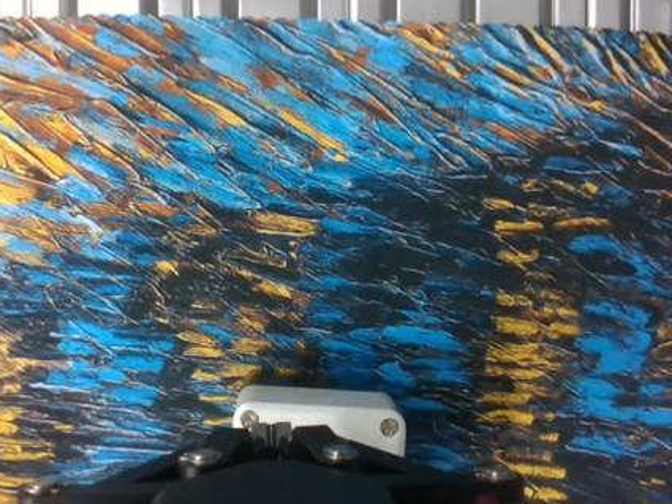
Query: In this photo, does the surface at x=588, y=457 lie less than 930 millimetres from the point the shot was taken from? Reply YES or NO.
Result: YES.
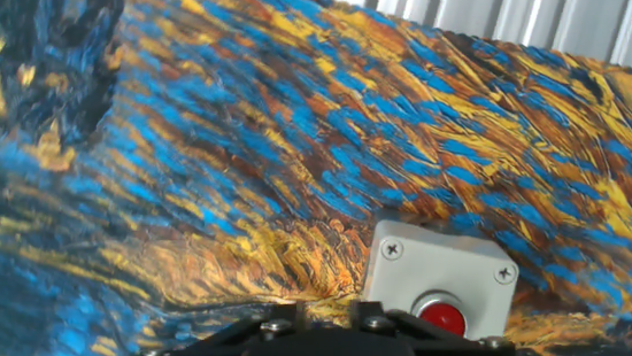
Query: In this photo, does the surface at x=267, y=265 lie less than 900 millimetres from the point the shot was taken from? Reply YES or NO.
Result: YES.
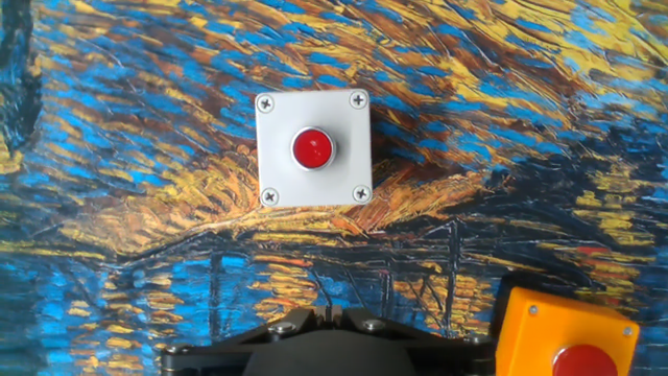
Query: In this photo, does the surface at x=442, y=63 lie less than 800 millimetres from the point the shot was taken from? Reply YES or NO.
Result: YES.
